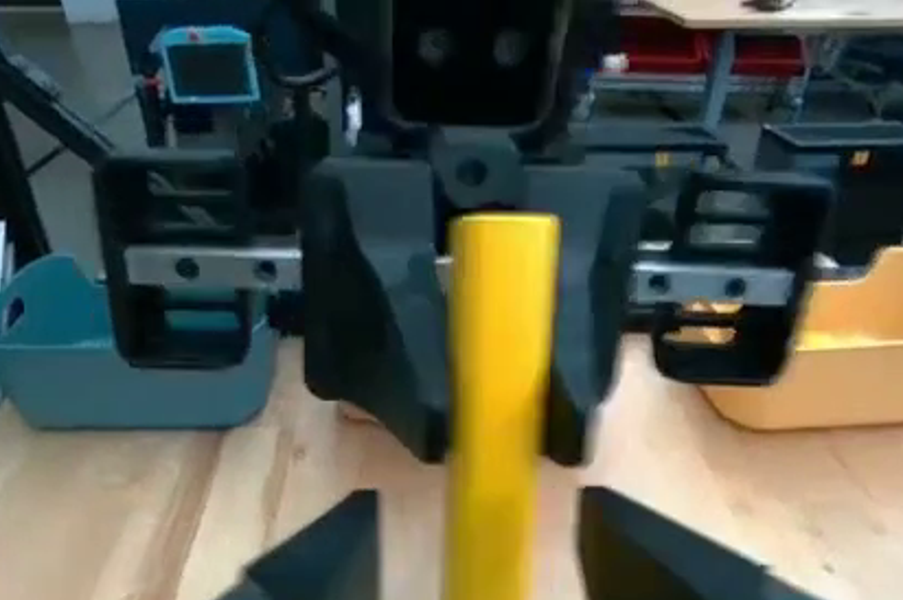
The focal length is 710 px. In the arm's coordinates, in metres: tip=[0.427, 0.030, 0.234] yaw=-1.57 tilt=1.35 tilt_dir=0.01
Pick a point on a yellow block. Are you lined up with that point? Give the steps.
Yellow block: at (505, 246)
Where the gripper would land if it went straight down: (481, 567)
Error right in the picture ~ 0.005 m
Error up in the picture ~ 0.020 m
Picture right, in the arm's axes = (cos(yaw), sin(yaw)) = (cos(-1.57), sin(-1.57)) = (0.001, -1.000)
Picture up, in the arm's axes = (-sin(yaw), cos(yaw)) = (1.000, 0.001)
Move = error right * picture right + error up * picture up = 0.005 * (0.001, -1.000) + 0.020 * (1.000, 0.001) = (0.020, -0.005) m
Target = tip + move = (0.427, 0.030) + (0.020, -0.005) = (0.447, 0.025) m
Length of the move = sqrt(0.020**2 + (-0.005)**2) = 0.021 m
Lined up (within 0.02 m)? 0.021 >= 0.02, so no
